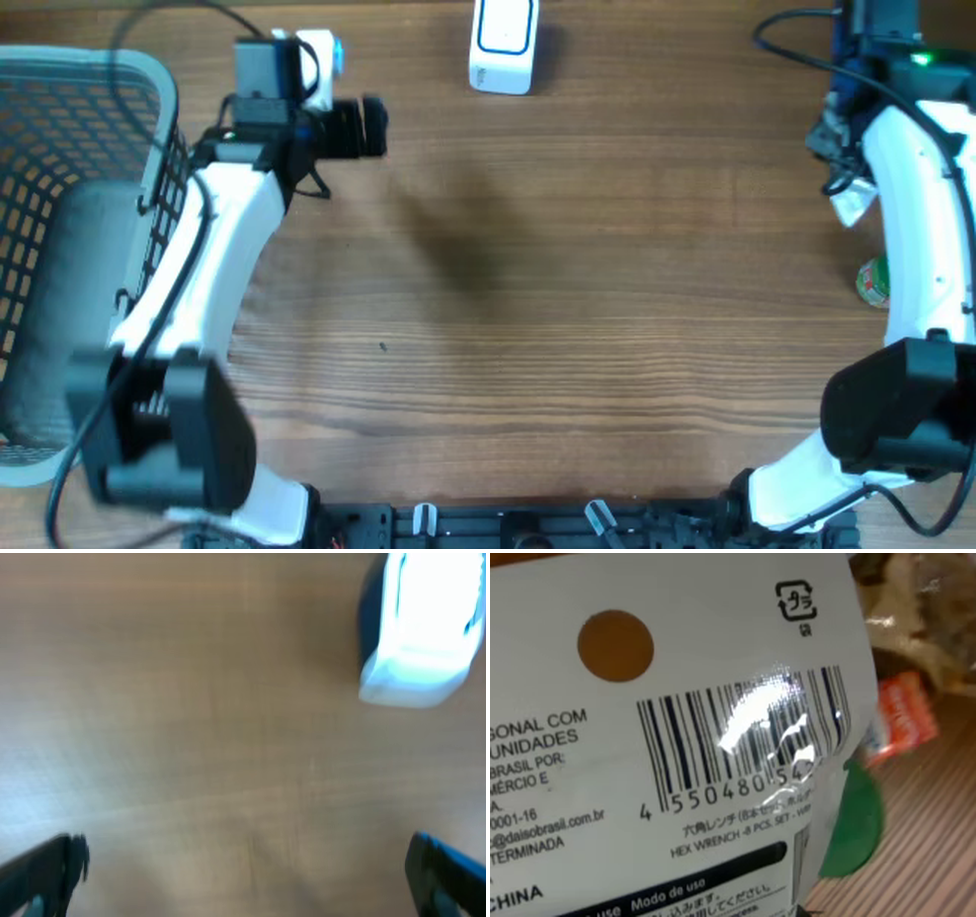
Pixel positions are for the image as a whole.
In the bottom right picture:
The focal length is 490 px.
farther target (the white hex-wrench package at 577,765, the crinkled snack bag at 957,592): The crinkled snack bag.
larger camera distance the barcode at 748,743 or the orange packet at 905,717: The orange packet.
